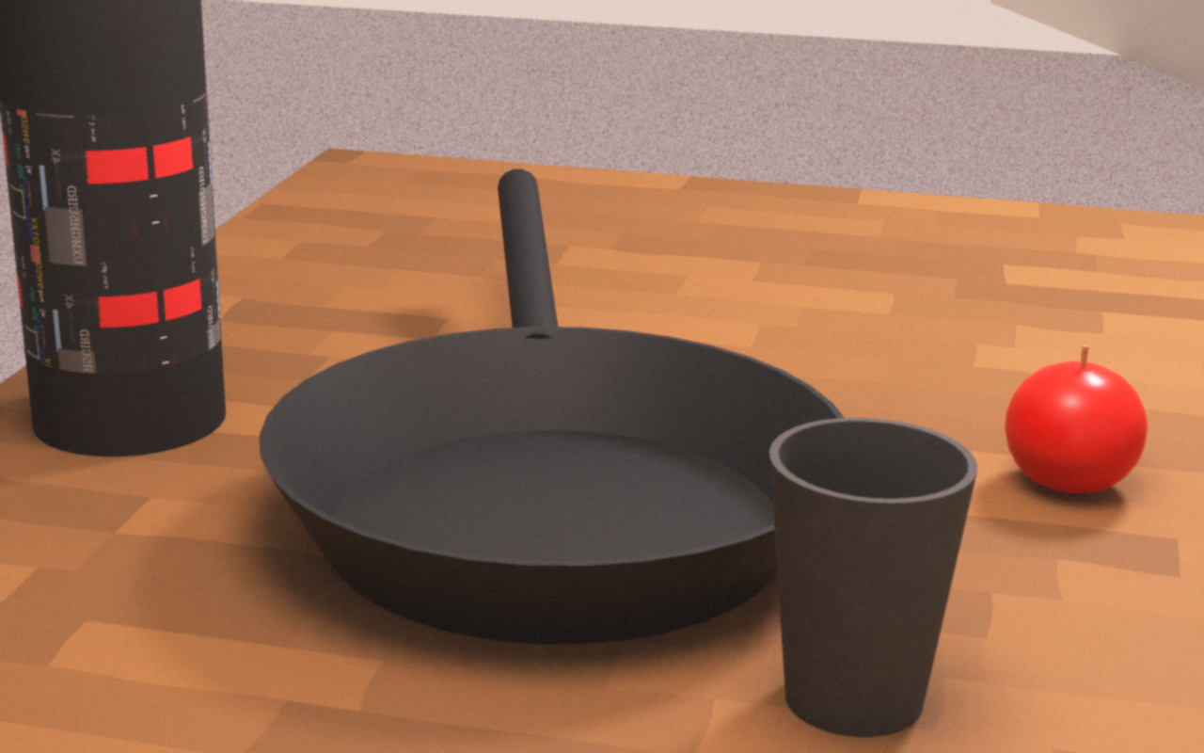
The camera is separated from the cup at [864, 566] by 0.602 m.
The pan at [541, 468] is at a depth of 0.823 m.
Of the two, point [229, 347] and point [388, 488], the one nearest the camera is point [388, 488].
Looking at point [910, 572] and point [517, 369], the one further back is point [517, 369].
